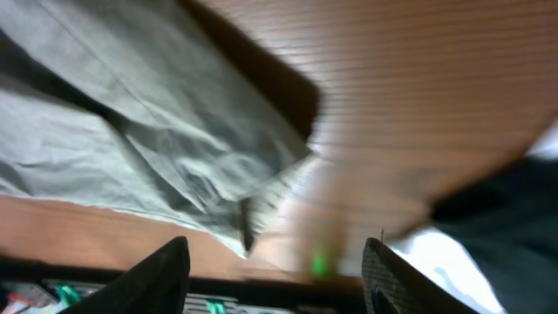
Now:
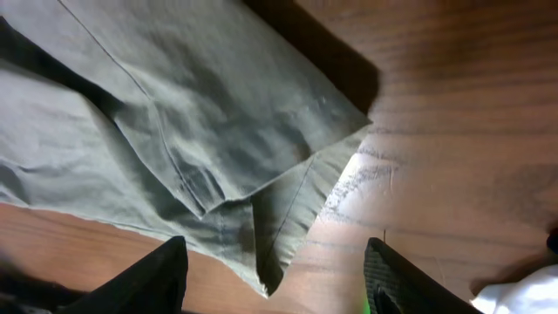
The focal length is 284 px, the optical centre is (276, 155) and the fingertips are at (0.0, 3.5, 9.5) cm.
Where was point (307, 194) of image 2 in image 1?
[275, 183]
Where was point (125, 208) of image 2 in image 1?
[124, 195]
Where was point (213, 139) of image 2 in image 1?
[212, 160]
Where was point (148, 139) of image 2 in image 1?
[156, 155]
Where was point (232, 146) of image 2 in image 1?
[226, 167]
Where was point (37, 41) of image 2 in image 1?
[58, 72]
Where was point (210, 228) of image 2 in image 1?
[209, 215]
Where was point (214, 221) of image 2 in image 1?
[211, 210]
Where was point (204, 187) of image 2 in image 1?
[205, 189]
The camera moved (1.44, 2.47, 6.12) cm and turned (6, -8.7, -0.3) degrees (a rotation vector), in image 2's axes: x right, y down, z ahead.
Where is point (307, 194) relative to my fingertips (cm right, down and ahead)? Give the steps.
Same point in image 1: (275, 183)
Lens distortion: small
With the camera's turn undone = (275, 183) rotated by (-6, 8.7, 0.3) degrees = (319, 214)
Parallax in y = 214 - 194 = 20 px
Pixels from centre = 214 - 155 = 59 px
Depth = (focal length × move down - pixels from centre × move ahead) / parallax = (284 × 2.47 - 59 × 6.12) / 20 = (701.48 - 361.08) / 20 = 340.4 / 20 = 17.0 cm
Right of the camera = (x - centre x) × depth / focal length = (307 - 276) × 17.0 / 284 = 1.9 cm
Down from the camera = (y - centre y) × depth / focal length = (194 - 155) × 17.0 / 284 = 2.3 cm
From the fingertips = (right, down, depth) - fingertips = (1.9, 2.3, 17.0) - (0.0, 3.5, 9.5) = (1.9, -1.2, 7.5) cm
Between the fingers? no
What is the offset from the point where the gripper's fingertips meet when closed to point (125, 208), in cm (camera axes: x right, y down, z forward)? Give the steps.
Same point in image 1: (124, 195)
Lens distortion: small
With the camera's turn undone = (124, 195) rotated by (-6, 8.7, 0.3) degrees = (173, 222)
Parallax in x = 173 - 125 = 48 px
Pixels from centre = 173 - 276 = -103 px
Depth = (focal length × move right - pixels from centre × move ahead) / parallax = (284 × 1.44 - (-103) × 6.12) / 48 = (408.96 - (-630.36)) / 48 = 1039.32 / 48 = 21.7 cm
Right of the camera ≈ -11.7 cm
Down from the camera ≈ 4.0 cm
From the fingertips = (right, down, depth) - fingertips = (-11.7, 4.0, 21.7) - (0.0, 3.5, 9.5) = (-11.7, 0.5, 12.2) cm
Between the fingers? no
